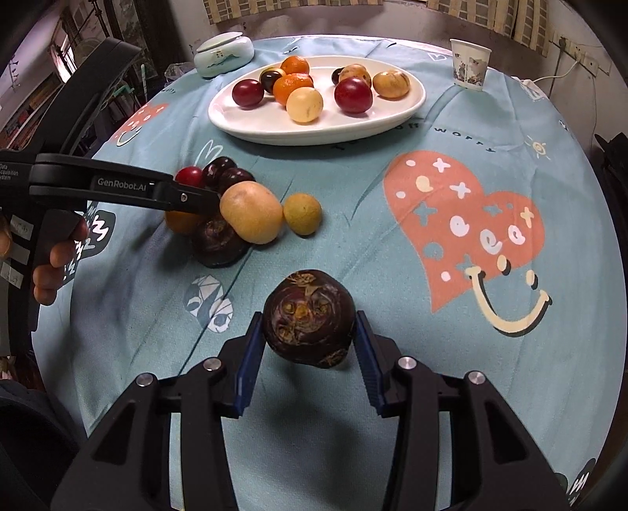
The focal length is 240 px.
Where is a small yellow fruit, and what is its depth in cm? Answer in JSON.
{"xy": [302, 214], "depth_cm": 15.2}
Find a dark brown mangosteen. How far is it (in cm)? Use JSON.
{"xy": [309, 316], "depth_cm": 10.1}
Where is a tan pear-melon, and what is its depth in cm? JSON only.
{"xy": [252, 212], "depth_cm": 14.2}
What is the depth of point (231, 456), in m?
0.10
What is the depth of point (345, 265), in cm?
15.3
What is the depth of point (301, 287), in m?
0.11
